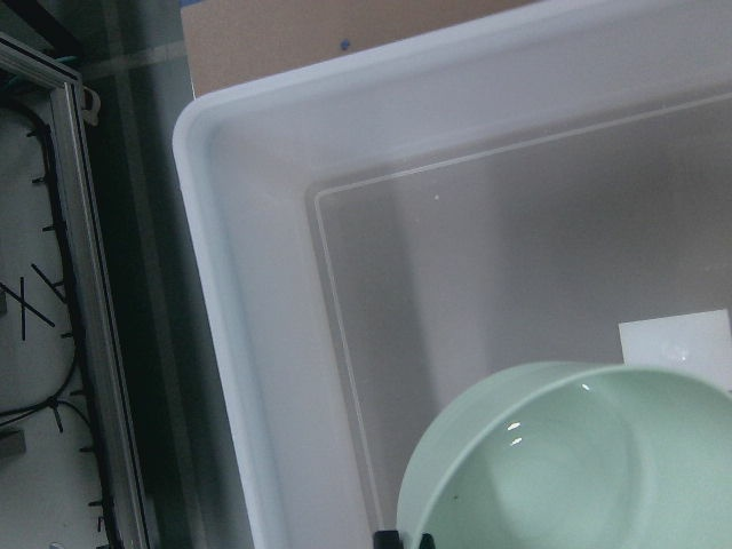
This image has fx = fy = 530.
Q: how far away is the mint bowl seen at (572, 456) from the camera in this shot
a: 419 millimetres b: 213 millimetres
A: b
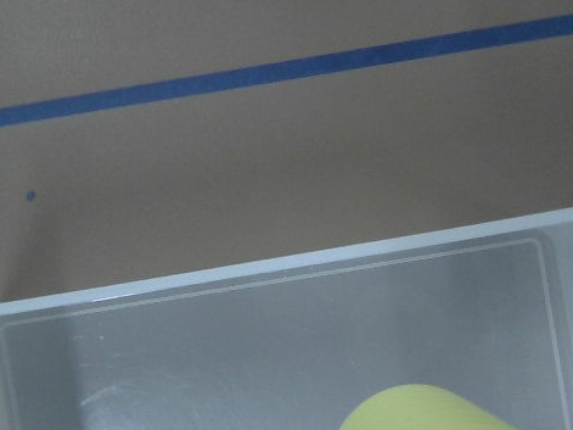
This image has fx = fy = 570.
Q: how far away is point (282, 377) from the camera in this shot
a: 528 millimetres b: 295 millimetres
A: b
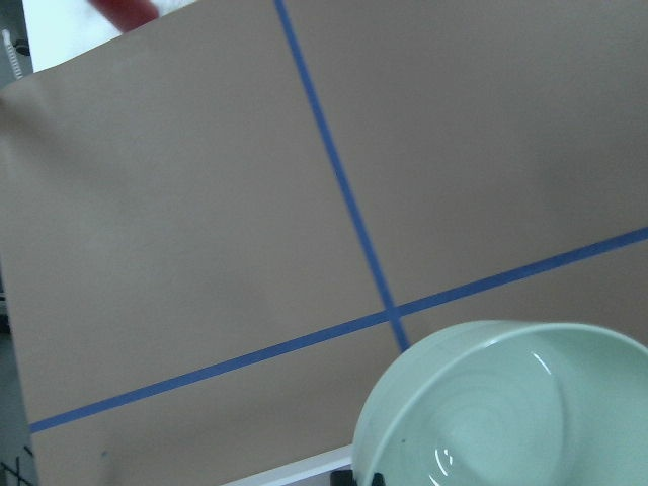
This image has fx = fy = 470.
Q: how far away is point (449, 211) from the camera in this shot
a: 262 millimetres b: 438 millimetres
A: b
